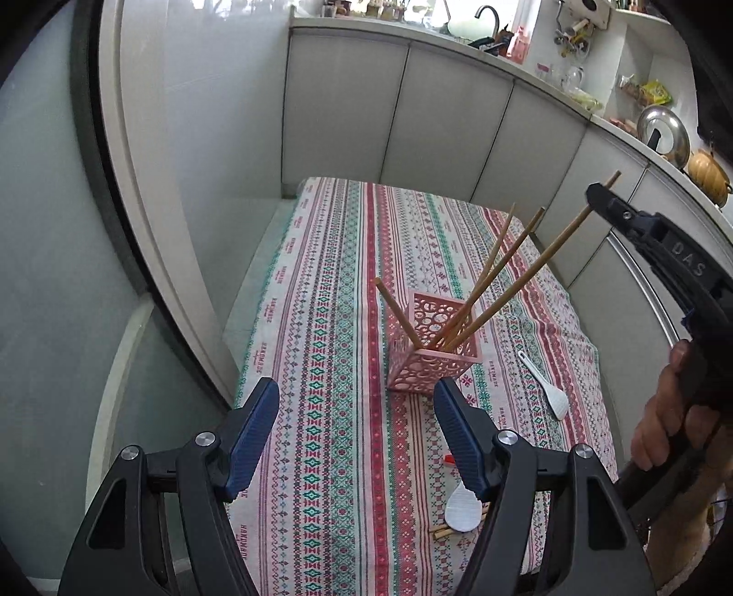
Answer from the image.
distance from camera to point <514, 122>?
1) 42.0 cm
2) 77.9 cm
2
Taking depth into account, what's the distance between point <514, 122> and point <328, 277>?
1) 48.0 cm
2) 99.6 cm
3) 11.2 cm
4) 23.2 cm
2
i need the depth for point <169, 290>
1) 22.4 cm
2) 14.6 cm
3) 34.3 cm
1
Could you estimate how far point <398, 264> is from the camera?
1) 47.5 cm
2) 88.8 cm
1
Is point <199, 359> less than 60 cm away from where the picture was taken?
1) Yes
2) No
1
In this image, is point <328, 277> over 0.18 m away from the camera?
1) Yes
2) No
1
